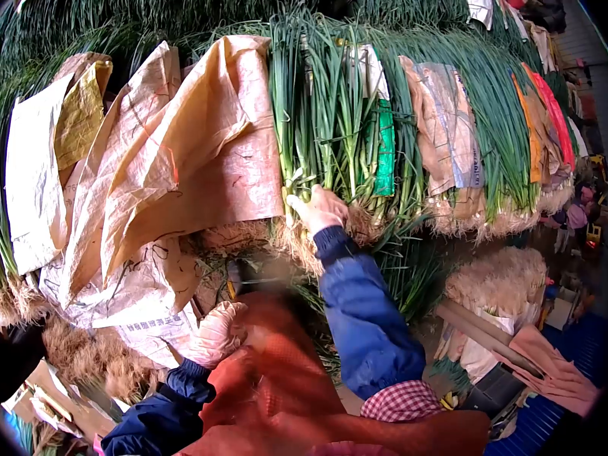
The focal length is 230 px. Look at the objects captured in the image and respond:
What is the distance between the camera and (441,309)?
1.400 metres

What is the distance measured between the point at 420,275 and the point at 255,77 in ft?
3.237

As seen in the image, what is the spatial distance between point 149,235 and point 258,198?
0.850ft

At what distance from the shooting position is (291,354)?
0.546m

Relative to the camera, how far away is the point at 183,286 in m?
0.475

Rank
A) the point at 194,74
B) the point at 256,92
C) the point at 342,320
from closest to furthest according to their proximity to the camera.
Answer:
the point at 342,320, the point at 194,74, the point at 256,92

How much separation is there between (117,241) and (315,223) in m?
0.333

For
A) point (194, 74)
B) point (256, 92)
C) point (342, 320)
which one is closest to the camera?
point (342, 320)

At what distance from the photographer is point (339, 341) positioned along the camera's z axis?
33.1 cm

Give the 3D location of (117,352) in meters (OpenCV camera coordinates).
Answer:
(-1.066, 0.757, 0.885)

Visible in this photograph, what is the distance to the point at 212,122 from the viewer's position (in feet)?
1.531

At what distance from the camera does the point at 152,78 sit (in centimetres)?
37.6

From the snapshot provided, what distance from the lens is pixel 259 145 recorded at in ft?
1.651

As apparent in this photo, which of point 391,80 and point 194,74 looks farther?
point 391,80

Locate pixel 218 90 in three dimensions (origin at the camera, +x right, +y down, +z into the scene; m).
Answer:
(-0.198, -0.319, 0.450)

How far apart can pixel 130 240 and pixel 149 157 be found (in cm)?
16.0

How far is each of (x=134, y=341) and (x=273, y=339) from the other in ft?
3.217

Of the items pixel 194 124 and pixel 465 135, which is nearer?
pixel 194 124

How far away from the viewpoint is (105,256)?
0.853 feet

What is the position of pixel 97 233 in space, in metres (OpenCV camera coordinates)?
(-0.352, 0.017, 0.283)

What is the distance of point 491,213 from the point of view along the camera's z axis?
661 millimetres

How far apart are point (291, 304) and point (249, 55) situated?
2.927 feet

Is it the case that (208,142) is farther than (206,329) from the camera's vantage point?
Yes
